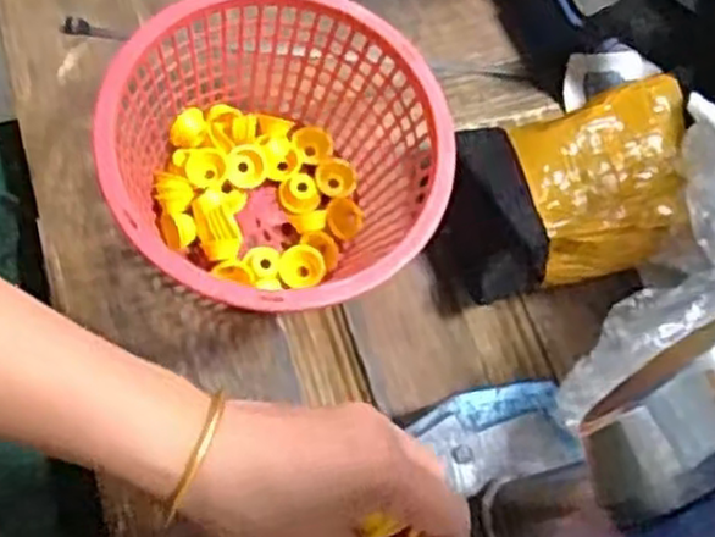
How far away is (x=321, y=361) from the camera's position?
52.6cm

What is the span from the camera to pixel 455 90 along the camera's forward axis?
0.587 metres

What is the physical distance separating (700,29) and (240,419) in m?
0.347

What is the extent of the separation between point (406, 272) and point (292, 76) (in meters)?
0.132

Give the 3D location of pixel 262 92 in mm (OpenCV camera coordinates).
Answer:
(-56, -104, 527)

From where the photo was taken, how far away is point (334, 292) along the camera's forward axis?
16.57 inches

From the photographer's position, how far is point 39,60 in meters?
0.528

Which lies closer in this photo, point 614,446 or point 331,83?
point 614,446

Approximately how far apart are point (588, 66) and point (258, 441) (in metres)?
0.355

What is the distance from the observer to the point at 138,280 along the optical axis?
0.498 metres

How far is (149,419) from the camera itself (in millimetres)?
350

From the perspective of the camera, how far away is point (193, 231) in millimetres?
502

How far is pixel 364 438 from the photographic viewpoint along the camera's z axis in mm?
377

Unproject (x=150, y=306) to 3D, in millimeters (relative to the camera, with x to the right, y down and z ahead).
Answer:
(-114, 20, 497)

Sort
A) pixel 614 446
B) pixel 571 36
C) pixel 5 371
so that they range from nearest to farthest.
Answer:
pixel 614 446 → pixel 5 371 → pixel 571 36

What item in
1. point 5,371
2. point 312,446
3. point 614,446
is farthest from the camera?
point 312,446

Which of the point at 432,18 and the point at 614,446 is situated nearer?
the point at 614,446

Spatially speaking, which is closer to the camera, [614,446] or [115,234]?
[614,446]

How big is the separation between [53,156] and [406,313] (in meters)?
0.226

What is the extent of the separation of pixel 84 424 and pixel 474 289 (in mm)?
246

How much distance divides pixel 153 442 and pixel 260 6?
0.776ft

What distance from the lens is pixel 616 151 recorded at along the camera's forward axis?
500 millimetres

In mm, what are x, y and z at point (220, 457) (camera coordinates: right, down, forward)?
(-54, 71, 359)
